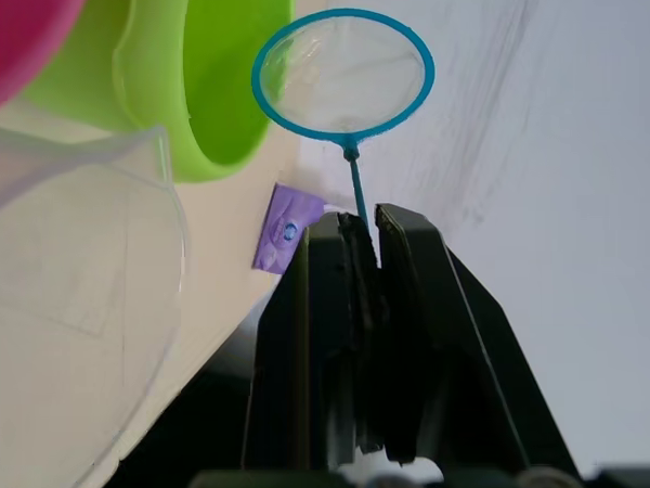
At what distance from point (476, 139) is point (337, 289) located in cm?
61.7

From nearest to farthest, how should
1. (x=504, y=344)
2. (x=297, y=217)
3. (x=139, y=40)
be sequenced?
(x=504, y=344) → (x=139, y=40) → (x=297, y=217)

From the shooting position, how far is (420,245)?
0.069m

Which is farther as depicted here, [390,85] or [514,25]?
[514,25]

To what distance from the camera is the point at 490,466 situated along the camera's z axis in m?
0.062

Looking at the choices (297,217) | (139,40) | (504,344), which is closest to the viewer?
(504,344)

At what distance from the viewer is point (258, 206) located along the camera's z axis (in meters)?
0.461

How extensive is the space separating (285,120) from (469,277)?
0.389ft

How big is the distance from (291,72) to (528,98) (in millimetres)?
516

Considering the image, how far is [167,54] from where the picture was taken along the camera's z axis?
134mm

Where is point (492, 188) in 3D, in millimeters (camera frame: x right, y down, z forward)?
(248, -83, 630)

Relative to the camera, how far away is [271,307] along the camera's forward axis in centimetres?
6.8

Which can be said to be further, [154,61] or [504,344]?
[154,61]

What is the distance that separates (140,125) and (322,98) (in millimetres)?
73

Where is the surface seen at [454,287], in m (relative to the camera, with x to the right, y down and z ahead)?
(0.019, 0.007, 0.064)

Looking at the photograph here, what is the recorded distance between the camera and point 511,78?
1.915 feet

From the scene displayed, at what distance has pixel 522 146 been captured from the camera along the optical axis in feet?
1.963

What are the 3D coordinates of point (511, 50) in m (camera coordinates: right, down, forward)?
(0.255, -0.264, 0.573)

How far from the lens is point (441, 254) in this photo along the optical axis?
0.225ft

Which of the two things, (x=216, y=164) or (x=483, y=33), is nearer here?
(x=216, y=164)

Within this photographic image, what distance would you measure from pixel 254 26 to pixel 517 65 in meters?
0.490

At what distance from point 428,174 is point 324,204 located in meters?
0.186

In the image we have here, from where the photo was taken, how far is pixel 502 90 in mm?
592
